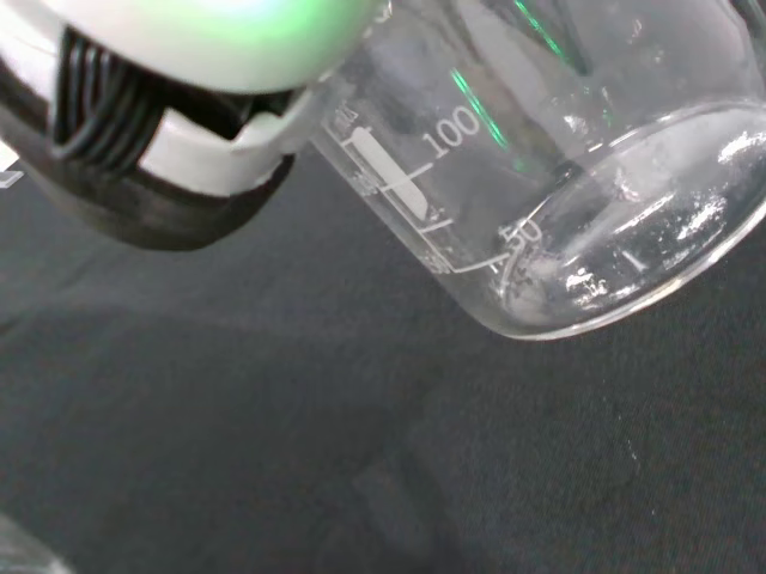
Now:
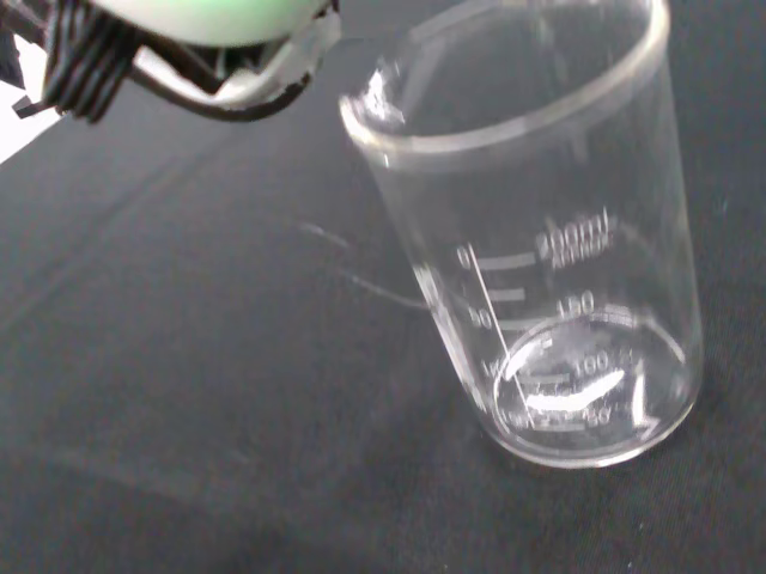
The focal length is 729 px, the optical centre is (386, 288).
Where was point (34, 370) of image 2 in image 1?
[183, 257]
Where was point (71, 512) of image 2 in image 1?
[244, 361]
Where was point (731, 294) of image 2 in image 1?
out of view
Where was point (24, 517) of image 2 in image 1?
[201, 367]
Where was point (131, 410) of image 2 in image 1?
[284, 284]
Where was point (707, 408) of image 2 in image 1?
out of view
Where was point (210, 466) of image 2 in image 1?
[368, 323]
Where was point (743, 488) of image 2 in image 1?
out of view
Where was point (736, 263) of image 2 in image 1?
out of view
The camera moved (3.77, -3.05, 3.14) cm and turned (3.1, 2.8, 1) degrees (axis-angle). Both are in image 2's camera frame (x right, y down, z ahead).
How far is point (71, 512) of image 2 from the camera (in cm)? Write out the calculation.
Match in image 1: (244, 361)
Lens distortion: small
Without the rotation = (244, 361) rotated by (-3.1, -2.8, -1) degrees = (207, 405)
Shift in x = 207 − 71 = 136 px
Pixels from centre = 207 − 386 = -179 px
Depth = (focal length × move right − pixels from centre × move ahead) ÷ shift = (729 × 3.77 − (-179) × 3.14) ÷ 136 = (2748.33 − (-562.06)) ÷ 136 = 3310.39 ÷ 136 = 24.3 cm
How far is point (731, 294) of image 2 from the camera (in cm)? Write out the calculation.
Match in image 1: out of view, so can't triangulate
Depth ≈ 21.5 cm
